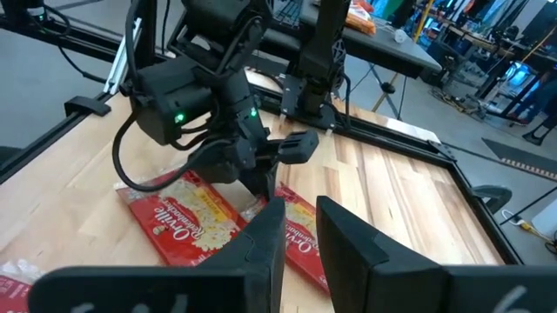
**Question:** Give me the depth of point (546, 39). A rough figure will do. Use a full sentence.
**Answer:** The camera is separated from point (546, 39) by 3.24m.

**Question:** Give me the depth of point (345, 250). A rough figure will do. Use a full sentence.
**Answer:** The camera is separated from point (345, 250) by 0.07m.

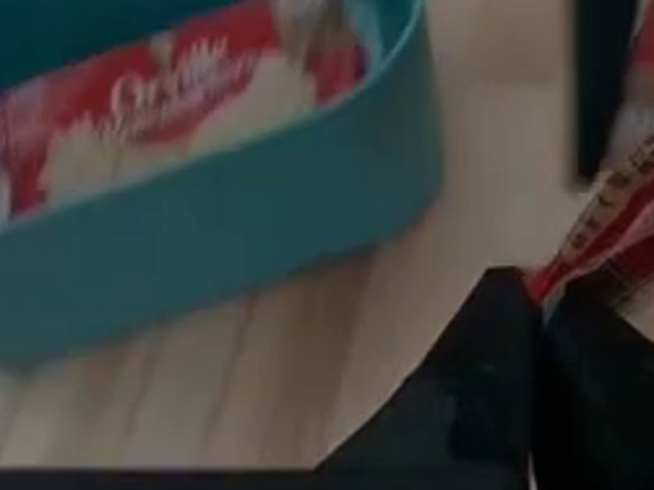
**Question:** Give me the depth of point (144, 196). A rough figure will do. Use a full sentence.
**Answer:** The camera is separated from point (144, 196) by 0.28m.

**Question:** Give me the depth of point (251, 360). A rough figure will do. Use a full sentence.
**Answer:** The camera is separated from point (251, 360) by 0.36m.

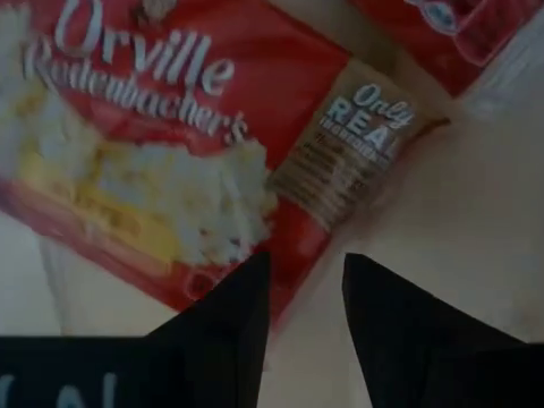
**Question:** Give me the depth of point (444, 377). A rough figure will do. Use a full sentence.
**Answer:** The camera is separated from point (444, 377) by 0.05m.

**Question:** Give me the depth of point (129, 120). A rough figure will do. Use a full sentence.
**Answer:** The camera is separated from point (129, 120) by 0.11m.

